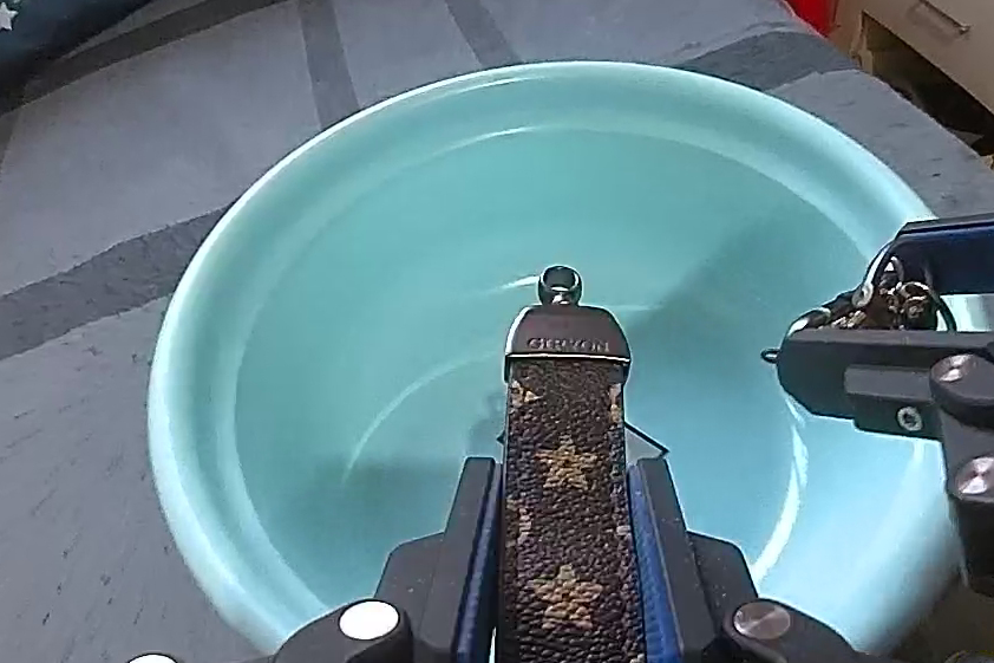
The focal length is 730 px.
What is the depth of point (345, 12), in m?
0.52
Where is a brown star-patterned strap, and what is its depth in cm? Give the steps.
Pixel: (567, 541)
Edges: (501, 535), (635, 538)
Span in pixels = √((635 - 501)² + (538 - 535)²) = 134 px
Physical span ≈ 1.9 cm
Depth = focal length × physical span / span in pixels = 730 × 1.9 / 134 = 10.4 cm
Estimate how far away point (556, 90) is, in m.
0.31
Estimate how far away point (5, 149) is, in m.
0.44
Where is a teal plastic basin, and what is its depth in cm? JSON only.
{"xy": [195, 329], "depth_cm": 21.9}
